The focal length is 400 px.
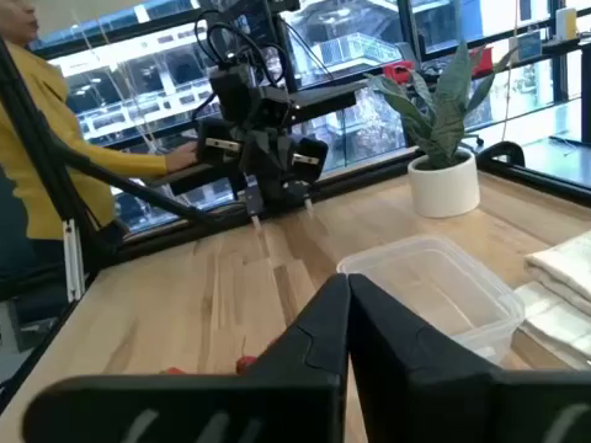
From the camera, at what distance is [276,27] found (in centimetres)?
135.6

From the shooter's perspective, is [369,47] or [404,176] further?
[369,47]

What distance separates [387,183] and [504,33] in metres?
3.312

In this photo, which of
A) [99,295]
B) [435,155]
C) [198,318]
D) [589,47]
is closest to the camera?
[198,318]

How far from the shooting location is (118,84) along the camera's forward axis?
10.740 feet

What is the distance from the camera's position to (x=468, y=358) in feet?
0.200

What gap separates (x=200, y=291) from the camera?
1.912 ft

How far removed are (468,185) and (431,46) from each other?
316.0cm

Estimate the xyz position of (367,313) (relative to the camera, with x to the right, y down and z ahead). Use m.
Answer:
(0.015, 0.019, 0.081)

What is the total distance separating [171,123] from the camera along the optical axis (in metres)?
3.406

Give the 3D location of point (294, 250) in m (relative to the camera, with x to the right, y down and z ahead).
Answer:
(0.000, 0.045, 0.619)

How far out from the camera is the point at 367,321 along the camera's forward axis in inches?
3.13

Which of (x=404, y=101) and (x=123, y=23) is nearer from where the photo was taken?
(x=404, y=101)

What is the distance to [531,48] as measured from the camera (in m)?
2.453

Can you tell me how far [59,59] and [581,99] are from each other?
4.047 meters

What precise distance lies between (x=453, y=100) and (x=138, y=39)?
3.289 m

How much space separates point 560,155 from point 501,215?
3.008 metres

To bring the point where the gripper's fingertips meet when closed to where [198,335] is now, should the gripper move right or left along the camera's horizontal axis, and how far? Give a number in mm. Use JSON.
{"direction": "left", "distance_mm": 129}

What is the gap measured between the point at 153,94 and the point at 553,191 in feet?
10.904

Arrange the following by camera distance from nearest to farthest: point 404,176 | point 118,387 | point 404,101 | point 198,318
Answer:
point 118,387
point 198,318
point 404,101
point 404,176

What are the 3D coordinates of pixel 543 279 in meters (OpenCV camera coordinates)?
(0.230, 0.054, 0.357)

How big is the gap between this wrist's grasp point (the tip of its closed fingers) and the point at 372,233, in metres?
0.501

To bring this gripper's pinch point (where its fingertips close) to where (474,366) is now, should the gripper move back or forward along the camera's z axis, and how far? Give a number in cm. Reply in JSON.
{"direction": "back", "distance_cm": 5.0}

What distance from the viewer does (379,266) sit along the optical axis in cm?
43.9

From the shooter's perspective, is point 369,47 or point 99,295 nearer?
point 99,295

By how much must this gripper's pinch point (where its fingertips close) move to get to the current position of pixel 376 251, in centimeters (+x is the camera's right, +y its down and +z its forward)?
(7.3, 1.4, 32.5)

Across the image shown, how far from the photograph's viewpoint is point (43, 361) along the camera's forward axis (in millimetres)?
519
